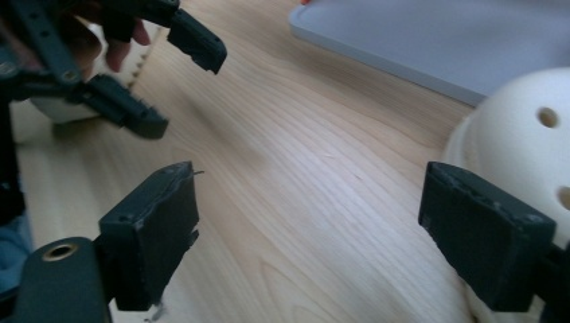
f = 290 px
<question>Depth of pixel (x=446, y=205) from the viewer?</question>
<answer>It's about 0.080 metres away.</answer>
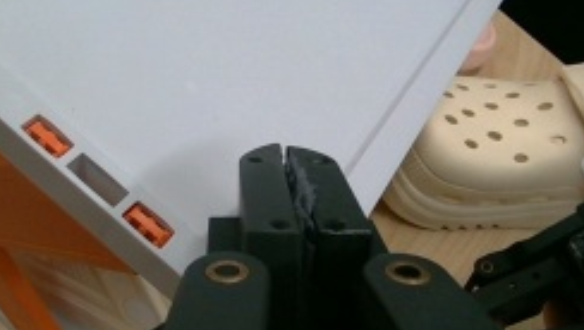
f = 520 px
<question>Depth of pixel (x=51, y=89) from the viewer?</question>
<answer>It's about 0.104 metres away.</answer>
